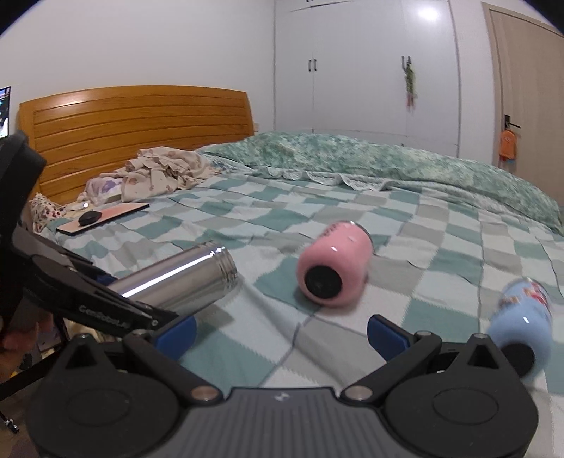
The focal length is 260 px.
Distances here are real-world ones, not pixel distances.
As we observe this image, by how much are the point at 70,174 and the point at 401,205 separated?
145.0 centimetres

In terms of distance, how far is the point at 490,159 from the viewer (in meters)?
1.39

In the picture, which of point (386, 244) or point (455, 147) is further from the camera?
point (455, 147)

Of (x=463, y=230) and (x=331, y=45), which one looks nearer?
(x=463, y=230)

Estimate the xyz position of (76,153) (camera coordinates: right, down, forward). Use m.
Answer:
(-1.044, -0.517, 0.947)

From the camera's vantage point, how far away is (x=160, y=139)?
1372mm

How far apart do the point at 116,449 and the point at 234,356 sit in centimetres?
20.5

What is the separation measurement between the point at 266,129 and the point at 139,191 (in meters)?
1.74

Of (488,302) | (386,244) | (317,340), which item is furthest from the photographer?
(386,244)

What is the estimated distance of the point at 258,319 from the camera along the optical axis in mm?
277

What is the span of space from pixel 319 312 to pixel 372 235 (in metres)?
0.27

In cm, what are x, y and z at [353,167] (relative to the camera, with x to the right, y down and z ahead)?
(27.8, -34.6, 96.9)

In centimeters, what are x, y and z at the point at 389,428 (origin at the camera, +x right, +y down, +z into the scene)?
(2.2, 3.7, 4.3)

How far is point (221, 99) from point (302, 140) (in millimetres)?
952

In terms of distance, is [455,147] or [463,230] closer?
[463,230]

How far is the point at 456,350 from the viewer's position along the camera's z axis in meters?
0.07

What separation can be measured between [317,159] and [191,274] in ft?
3.31

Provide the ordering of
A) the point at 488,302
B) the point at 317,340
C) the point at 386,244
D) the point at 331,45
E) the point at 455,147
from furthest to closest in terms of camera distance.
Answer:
the point at 331,45 → the point at 455,147 → the point at 386,244 → the point at 488,302 → the point at 317,340

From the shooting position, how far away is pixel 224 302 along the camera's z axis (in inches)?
11.99

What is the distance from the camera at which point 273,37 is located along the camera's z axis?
1942 mm

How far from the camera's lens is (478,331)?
235 mm

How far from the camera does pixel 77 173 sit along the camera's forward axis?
97.6cm

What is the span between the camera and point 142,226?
1.887ft
